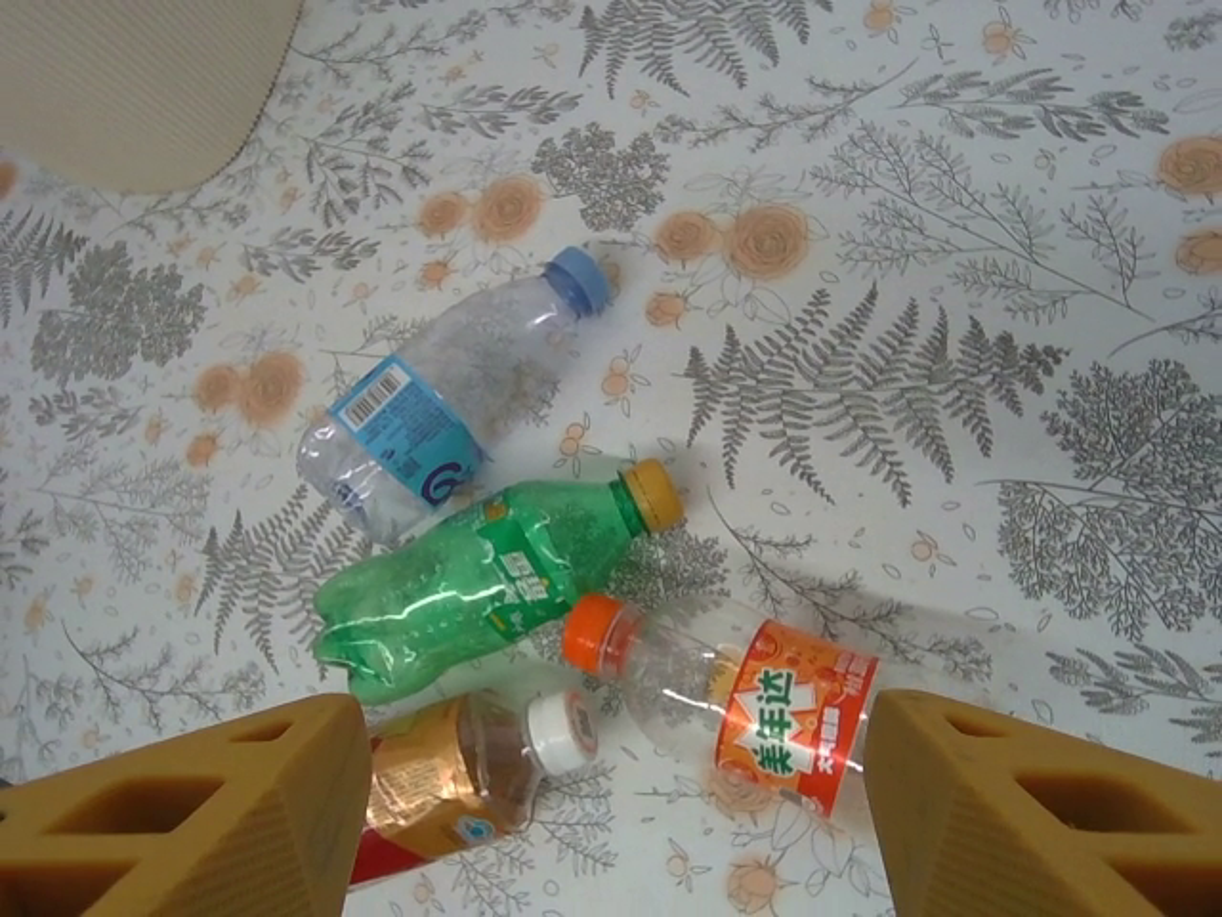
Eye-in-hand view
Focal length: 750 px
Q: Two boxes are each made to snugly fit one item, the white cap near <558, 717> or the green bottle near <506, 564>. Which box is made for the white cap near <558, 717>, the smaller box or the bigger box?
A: the smaller box
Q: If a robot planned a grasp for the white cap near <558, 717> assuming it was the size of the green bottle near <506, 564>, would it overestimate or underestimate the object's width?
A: overestimate
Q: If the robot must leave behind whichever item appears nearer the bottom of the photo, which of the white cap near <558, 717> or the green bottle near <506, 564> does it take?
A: the green bottle
